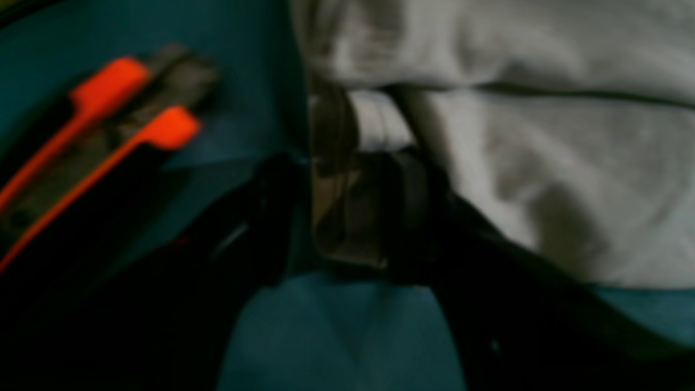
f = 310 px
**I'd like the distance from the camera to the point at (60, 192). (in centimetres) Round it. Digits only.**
9

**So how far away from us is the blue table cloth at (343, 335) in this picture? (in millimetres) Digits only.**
123

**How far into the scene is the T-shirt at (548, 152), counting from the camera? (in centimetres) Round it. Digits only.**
12

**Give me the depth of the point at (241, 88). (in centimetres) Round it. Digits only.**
11

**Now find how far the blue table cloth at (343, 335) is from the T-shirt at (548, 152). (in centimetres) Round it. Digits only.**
11

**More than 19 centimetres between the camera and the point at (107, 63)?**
No.

